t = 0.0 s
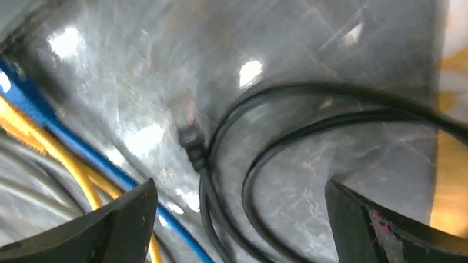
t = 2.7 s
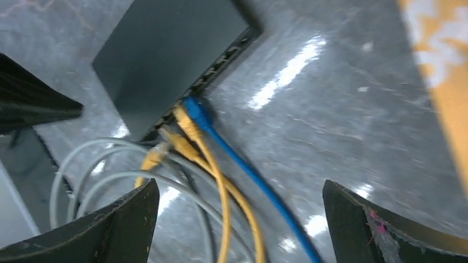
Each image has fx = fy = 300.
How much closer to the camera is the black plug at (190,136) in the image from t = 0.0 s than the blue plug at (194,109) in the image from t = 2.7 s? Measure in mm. 114mm
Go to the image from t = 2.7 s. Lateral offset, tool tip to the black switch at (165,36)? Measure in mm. Left: 65mm
